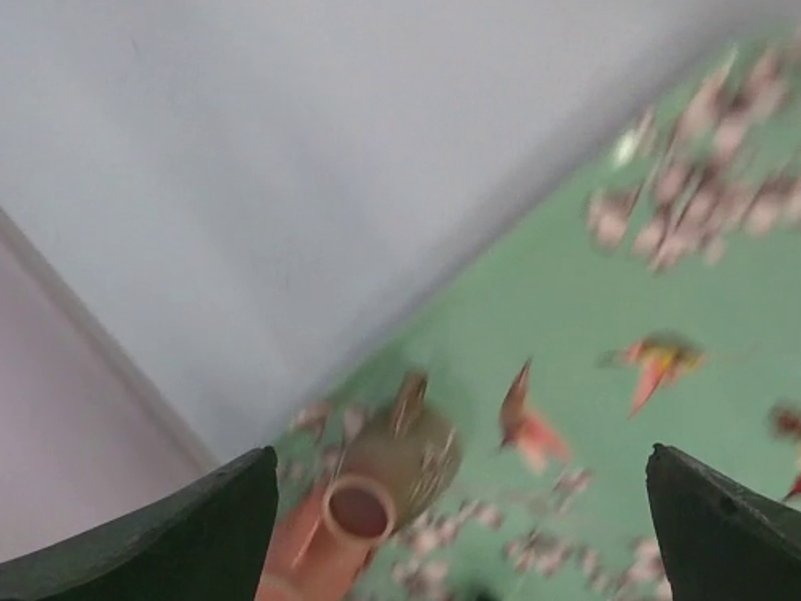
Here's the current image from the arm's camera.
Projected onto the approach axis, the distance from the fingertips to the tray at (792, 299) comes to 159 millimeters.
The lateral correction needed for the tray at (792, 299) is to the right.
